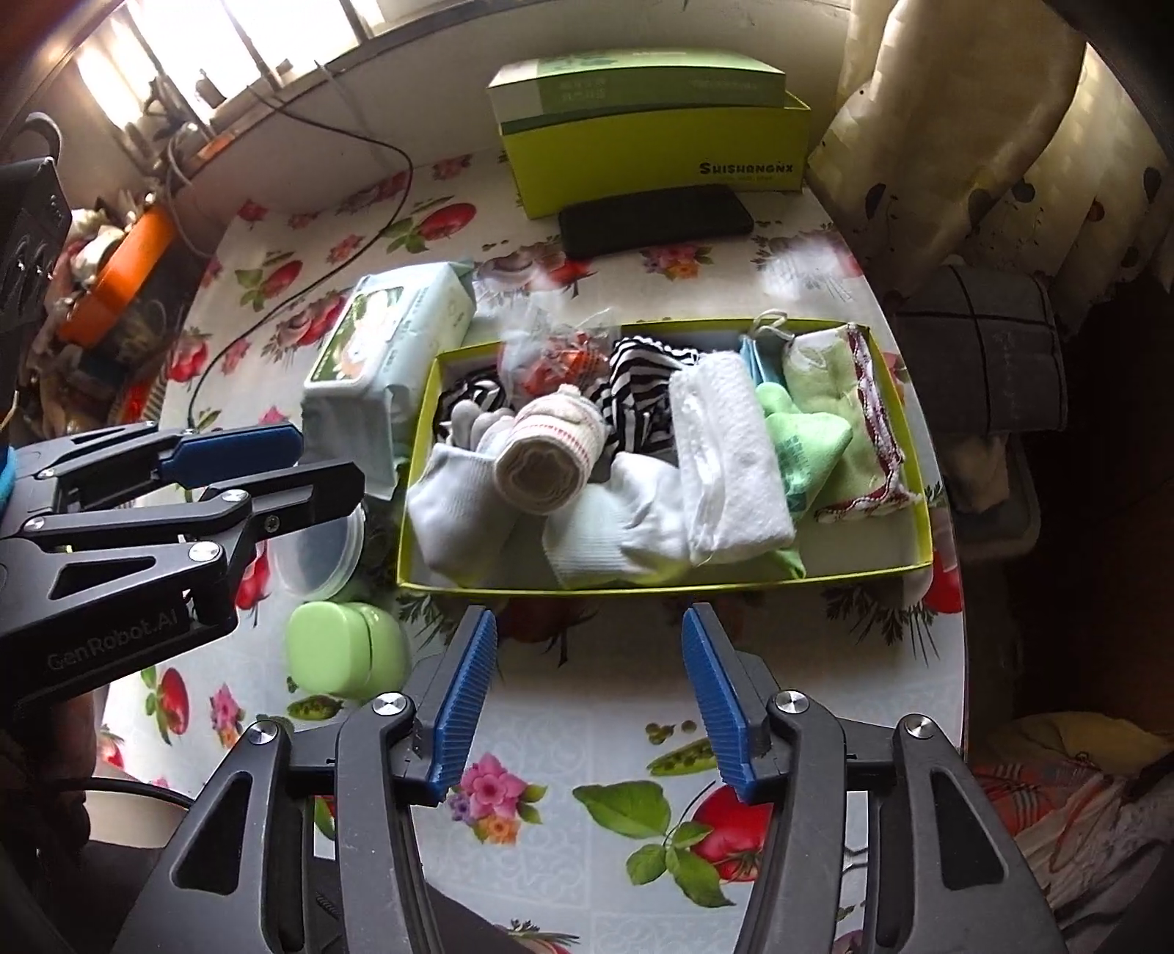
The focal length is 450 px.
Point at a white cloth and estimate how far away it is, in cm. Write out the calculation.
Position in the image: (731, 481)
Endpoints: (679, 469), (772, 445)
Span in pixels = √((772 - 679)² + (469 - 445)²) = 96 px
Real span ≈ 4.6 cm
Distance from the camera = focal length × real span / span in pixels = 450 × 4.6 / 96 = 21.6 cm
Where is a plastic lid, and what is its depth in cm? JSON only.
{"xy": [315, 561], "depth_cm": 21.3}
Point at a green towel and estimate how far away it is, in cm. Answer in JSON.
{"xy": [808, 442], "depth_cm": 19.9}
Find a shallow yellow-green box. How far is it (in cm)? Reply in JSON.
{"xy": [894, 541], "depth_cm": 21.1}
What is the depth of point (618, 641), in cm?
22.9
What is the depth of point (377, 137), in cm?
39.1
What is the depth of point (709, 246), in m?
0.32
